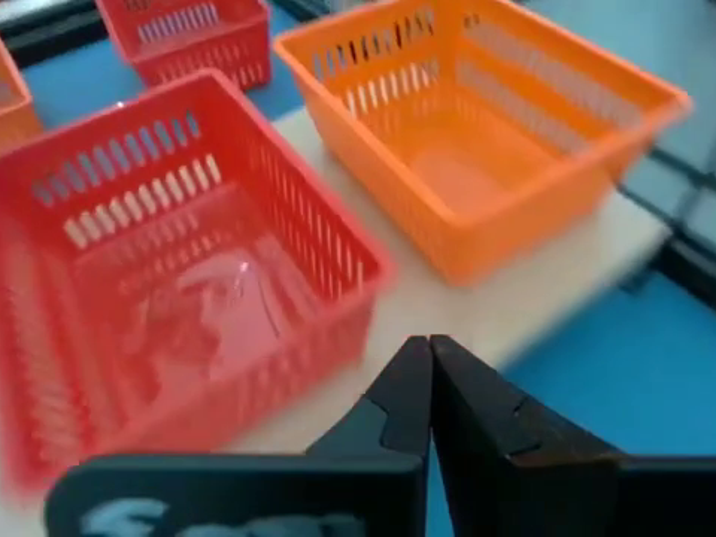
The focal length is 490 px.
What depth does the camera see the spot at (452, 223) at?
Answer:
164 millimeters
Can you estimate how far the spot at (49, 176) is from the orange basket at pixel (481, 121)?
Answer:
211 millimeters
Need the closer of the orange basket at pixel (481, 121) and the spot at (57, 385) to the camera.
Answer:
the spot at (57, 385)
How much distance separates the camera from the spot at (234, 63)?
Answer:
376 millimeters
Depth of the spot at (70, 239) from the viewer?
Answer:
227 millimeters
What's the camera depth reading for the spot at (49, 176)?
Answer:
212 millimeters
